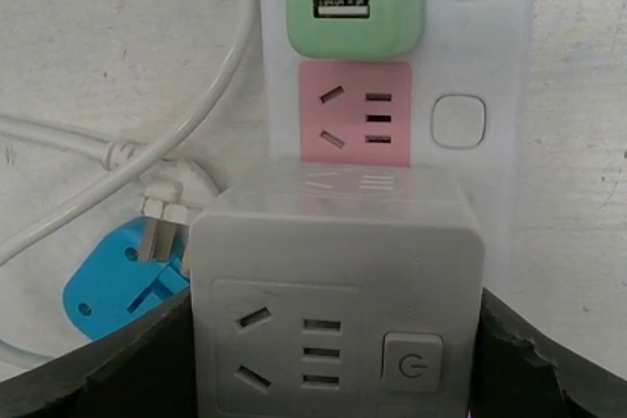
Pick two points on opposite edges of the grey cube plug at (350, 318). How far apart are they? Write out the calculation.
Actual size ≈ 5.7 cm
Edge pixels: (193, 308), (475, 327)
Size in pixels = √((475 - 193)² + (327 - 308)²) = 283 px
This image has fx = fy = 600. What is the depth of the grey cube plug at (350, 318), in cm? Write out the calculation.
Distance from the camera = focal length · actual size / size in pixels = 600 · 5.7 / 283 = 12.1 cm
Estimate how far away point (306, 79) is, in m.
0.178
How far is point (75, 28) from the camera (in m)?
0.216
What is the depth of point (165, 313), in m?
0.120
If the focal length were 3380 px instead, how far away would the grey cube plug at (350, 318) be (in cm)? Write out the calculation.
Distance from the camera = focal length · actual size / size in pixels = 3380 · 5.7 / 283 = 68.1 cm
